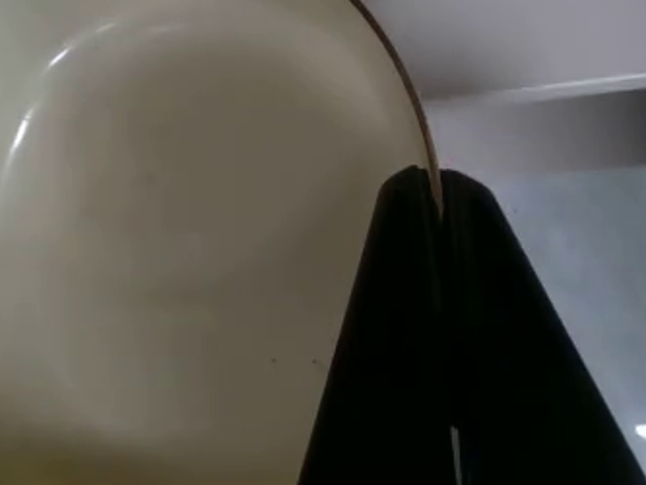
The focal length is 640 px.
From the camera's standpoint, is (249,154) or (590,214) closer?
(249,154)

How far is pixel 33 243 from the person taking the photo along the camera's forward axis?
0.567 feet

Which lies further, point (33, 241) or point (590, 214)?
point (590, 214)

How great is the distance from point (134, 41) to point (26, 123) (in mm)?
36

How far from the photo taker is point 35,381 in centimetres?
17.1

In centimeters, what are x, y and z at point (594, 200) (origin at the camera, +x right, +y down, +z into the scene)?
(24.1, -3.6, 53.8)

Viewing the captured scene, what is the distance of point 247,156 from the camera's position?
15.6 cm

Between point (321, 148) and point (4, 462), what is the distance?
10.6 centimetres

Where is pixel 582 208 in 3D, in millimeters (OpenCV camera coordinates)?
(232, -30, 542)

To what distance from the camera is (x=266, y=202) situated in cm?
15.6

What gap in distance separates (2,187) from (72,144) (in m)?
0.022

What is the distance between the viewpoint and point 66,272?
17.2cm

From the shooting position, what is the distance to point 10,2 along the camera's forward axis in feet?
0.509

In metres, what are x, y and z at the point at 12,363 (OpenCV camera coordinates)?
(-0.078, 0.030, 0.171)

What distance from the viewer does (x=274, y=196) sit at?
0.508ft

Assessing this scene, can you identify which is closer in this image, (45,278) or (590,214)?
(45,278)

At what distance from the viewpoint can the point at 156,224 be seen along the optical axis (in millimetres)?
165

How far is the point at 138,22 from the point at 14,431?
105 mm

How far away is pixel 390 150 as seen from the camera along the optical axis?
0.461 ft

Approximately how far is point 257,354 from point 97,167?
6.3cm

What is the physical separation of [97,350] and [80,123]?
58mm
